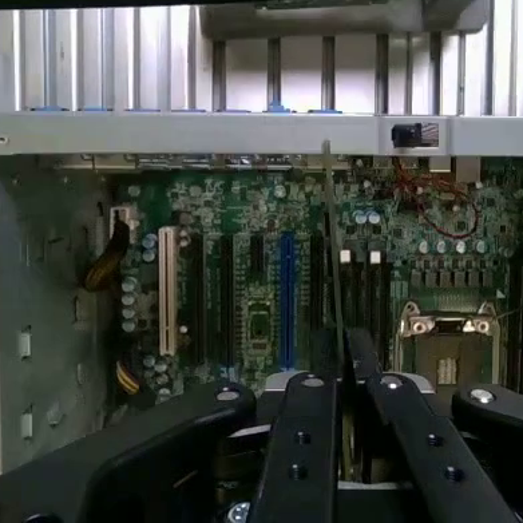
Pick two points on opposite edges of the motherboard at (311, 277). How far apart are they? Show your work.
Actual span ≈ 27.5 cm
Edges: (121, 283), (510, 271)
Span in pixels = sqrt((510 - 121)^2 + (283 - 271)^2) = 389 px
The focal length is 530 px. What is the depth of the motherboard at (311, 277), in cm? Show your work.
Depth = focal length * actual span / span in pixels = 530 * 27.5 / 389 = 37.5 cm
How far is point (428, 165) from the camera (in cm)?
35.0
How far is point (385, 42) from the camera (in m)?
0.387
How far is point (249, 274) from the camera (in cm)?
37.2
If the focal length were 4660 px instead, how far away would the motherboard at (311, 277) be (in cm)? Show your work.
Depth = focal length * actual span / span in pixels = 4660 * 27.5 / 389 = 329.4 cm
